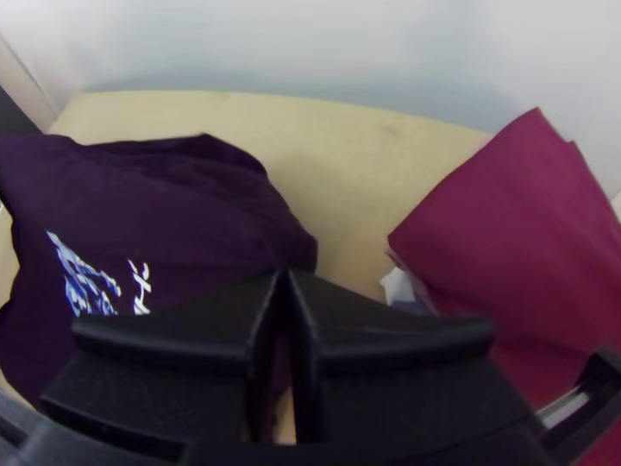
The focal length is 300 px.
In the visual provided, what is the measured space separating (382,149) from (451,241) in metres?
0.23

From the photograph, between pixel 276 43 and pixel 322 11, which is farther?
pixel 276 43

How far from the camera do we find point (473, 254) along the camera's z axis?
17.3 cm

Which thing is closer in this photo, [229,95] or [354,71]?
[354,71]

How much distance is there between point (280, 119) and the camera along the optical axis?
0.44 meters

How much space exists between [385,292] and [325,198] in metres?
0.14

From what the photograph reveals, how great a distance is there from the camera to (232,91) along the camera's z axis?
53.6 centimetres

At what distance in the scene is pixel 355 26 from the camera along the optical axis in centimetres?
34.6

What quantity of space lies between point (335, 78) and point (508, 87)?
29.5 centimetres

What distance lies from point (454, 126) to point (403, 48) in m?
0.14

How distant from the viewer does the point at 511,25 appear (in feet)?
0.84

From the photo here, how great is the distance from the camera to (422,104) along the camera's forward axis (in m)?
0.44

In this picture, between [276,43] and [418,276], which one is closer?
[418,276]

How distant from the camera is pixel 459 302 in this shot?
175 mm

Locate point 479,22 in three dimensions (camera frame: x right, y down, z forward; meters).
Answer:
(0.237, -0.269, 0.274)

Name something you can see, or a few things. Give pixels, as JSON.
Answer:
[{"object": "t-shirt", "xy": [156, 198]}, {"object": "maroon cloth", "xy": [553, 259]}]

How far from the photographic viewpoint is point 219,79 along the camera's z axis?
514mm

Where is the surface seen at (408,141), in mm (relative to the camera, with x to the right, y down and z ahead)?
(141, -127, 392)
